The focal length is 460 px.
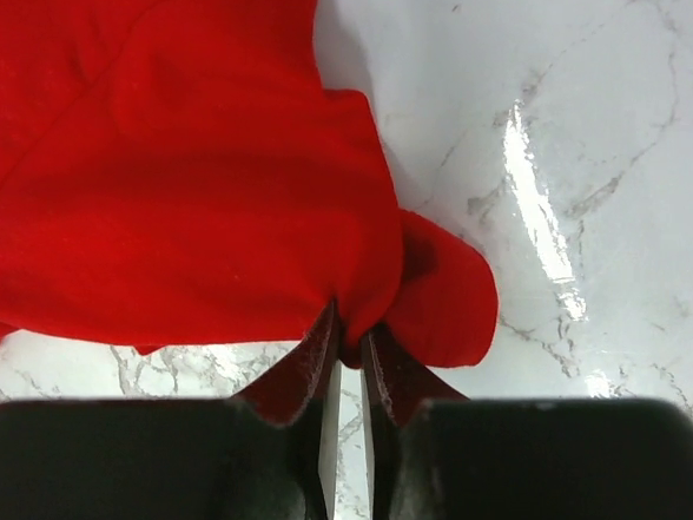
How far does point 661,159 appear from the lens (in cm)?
11.7

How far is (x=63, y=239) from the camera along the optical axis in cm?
14.9

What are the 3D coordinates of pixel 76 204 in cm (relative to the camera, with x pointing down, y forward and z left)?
(-1.7, 14.3, 8.4)

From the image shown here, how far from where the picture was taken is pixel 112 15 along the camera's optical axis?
0.125 m

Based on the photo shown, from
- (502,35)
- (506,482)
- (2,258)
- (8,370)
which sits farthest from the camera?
(8,370)

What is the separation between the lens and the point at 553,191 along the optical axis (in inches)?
4.95

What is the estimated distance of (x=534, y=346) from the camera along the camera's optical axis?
0.145 metres

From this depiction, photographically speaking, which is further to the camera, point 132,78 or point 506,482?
point 132,78

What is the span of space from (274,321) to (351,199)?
0.162 feet

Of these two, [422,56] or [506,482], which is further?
[422,56]

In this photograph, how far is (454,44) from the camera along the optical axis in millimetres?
116

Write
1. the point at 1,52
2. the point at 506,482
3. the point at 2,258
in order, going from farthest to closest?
the point at 2,258 → the point at 1,52 → the point at 506,482

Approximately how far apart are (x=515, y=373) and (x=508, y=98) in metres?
0.087

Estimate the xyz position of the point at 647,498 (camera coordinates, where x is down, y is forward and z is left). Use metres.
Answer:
(0.016, 0.030, -0.020)

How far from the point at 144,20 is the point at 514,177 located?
0.108 meters

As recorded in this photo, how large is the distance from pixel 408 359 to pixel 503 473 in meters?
0.063

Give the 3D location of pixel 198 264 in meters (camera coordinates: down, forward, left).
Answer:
(0.001, 0.147, 0.047)

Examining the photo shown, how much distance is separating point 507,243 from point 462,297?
0.81 inches

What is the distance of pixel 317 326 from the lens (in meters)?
0.125

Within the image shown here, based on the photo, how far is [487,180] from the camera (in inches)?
5.05

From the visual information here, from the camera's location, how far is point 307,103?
0.125 meters
